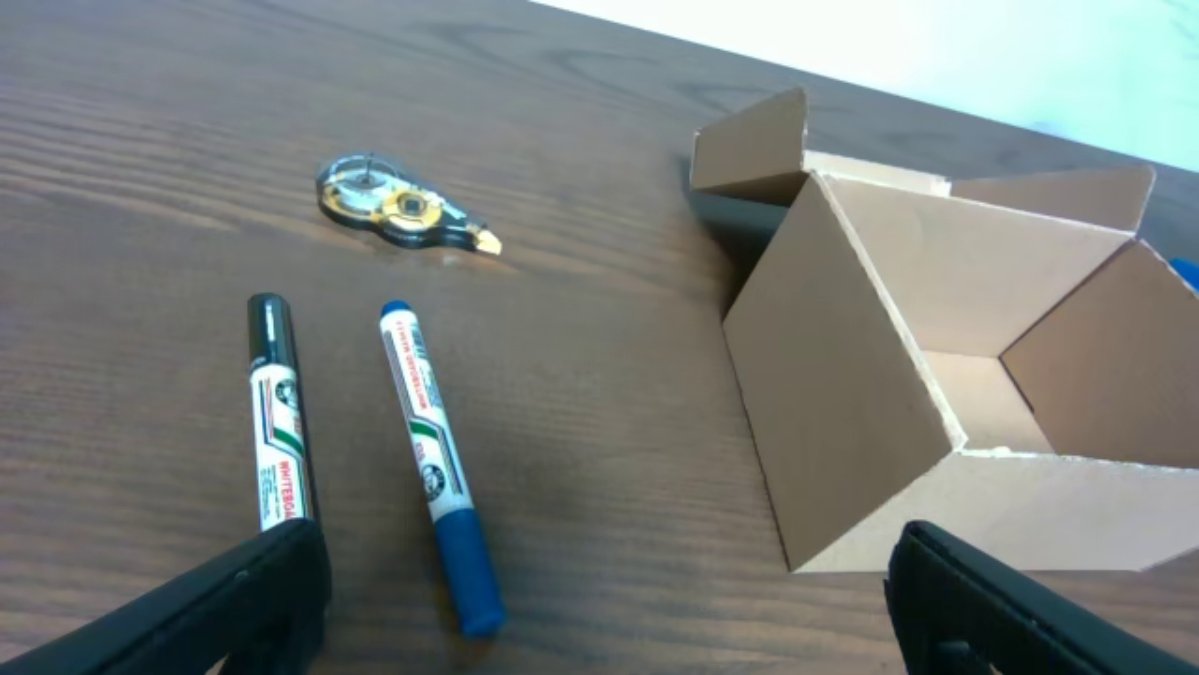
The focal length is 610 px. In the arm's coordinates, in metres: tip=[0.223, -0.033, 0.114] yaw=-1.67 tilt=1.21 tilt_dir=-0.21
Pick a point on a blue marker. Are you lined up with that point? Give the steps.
Blue marker: pixel (435, 471)
Where the gripper would land if it went straight down: below the image
Offset right in the image ≈ -0.030 m
Offset up in the image ≈ 0.070 m
Image right, in the arm's axes = (cos(yaw), sin(yaw)) = (cos(-1.67), sin(-1.67)) = (-0.099, -0.995)
Image up, in the arm's axes = (-sin(yaw), cos(yaw)) = (0.995, -0.099)
Move = offset right · image right + offset up · image up = -0.030 · (-0.099, -0.995) + 0.070 · (0.995, -0.099) = (0.073, 0.023) m
Goal = tip + move = (0.223, -0.033) + (0.073, 0.023) = (0.296, -0.010) m
Distance to move = √(0.073² + 0.023²) = 0.077 m
Lined up (within 0.02 m)? 0.077 ≥ 0.02, so no
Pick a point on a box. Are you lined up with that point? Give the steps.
Box: pixel (843, 413)
Where the gripper would land if it went straight down: below the image
Offset right in the image ≈ 0.107 m
Offset up in the image ≈ 0.088 m
Image right, in the arm's axes = (cos(yaw), sin(yaw)) = (cos(-1.67), sin(-1.67)) = (-0.099, -0.995)
Image up, in the arm's axes = (-sin(yaw), cos(yaw)) = (0.995, -0.099)
Move = offset right · image right + offset up · image up = 0.107 · (-0.099, -0.995) + 0.088 · (0.995, -0.099) = (0.077, -0.115) m
Goal = tip + move = (0.223, -0.033) + (0.077, -0.115) = (0.300, -0.148) m
Distance to move = √(0.077² + (-0.115)²) = 0.138 m
Lined up (within 0.02 m)? 0.138 ≥ 0.02, so no
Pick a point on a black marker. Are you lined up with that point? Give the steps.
Black marker: pixel (278, 432)
Where the gripper would land if it went straight down: below the image
Offset right in the image ≈ -0.085 m
Offset up in the image ≈ 0.077 m
Image right, in the arm's axes = (cos(yaw), sin(yaw)) = (cos(-1.67), sin(-1.67)) = (-0.099, -0.995)
Image up, in the arm's axes = (-sin(yaw), cos(yaw)) = (0.995, -0.099)
Move = offset right · image right + offset up · image up = -0.085 · (-0.099, -0.995) + 0.077 · (0.995, -0.099) = (0.085, 0.077) m
Goal = tip + move = (0.223, -0.033) + (0.085, 0.077) = (0.308, 0.044) m
Distance to move = √(0.085² + 0.077²) = 0.115 m
Lined up (within 0.02 m)? 0.115 ≥ 0.02, so no
